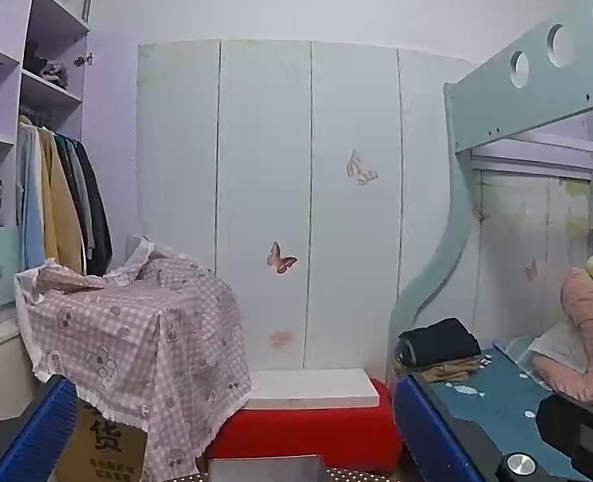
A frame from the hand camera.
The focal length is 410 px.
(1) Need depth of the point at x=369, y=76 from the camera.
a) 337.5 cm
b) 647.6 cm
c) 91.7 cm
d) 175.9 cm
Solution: d
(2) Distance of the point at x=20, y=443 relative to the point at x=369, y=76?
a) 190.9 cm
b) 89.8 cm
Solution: a
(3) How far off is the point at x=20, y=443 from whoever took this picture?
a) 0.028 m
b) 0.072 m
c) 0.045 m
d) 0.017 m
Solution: b
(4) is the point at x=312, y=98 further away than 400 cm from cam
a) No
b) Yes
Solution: a
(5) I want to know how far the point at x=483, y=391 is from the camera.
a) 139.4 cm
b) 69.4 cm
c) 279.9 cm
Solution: a
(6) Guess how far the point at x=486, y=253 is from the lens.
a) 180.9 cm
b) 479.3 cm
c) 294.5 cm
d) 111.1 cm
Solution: a
